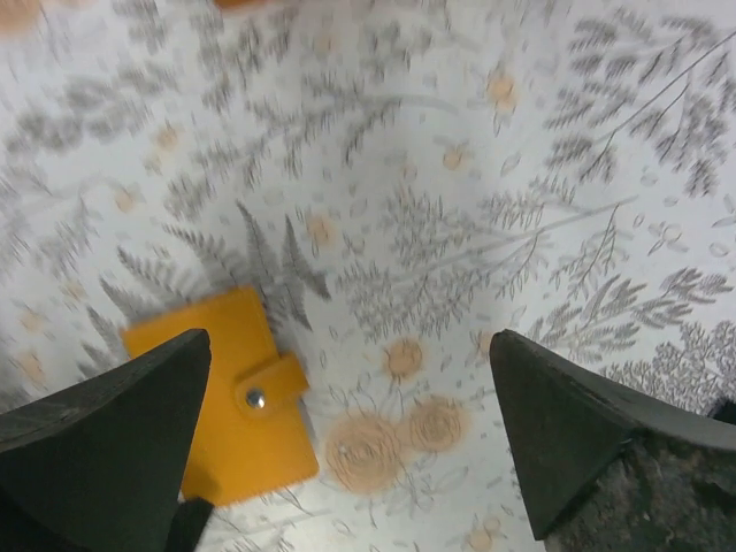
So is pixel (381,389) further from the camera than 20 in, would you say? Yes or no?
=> no
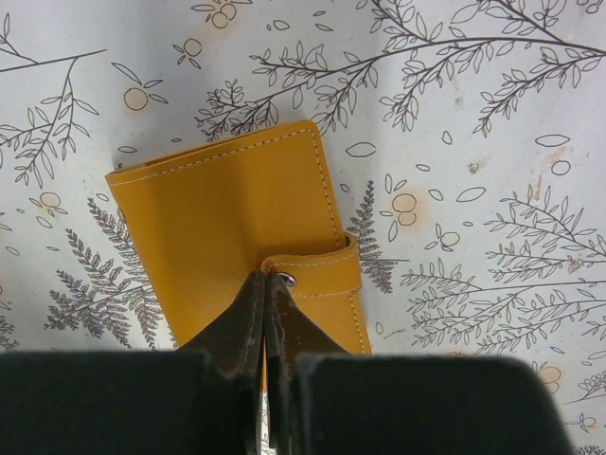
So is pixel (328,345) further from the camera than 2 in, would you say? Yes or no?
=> yes
